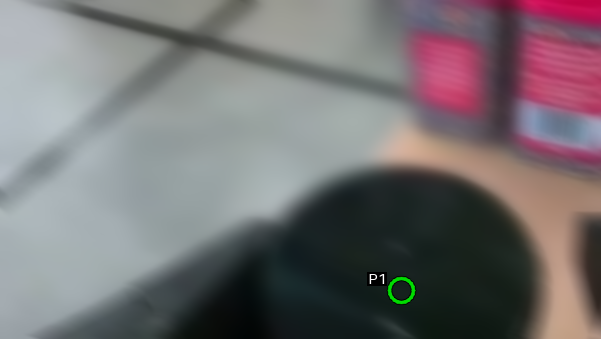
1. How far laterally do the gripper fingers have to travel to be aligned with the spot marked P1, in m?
left by 0.005
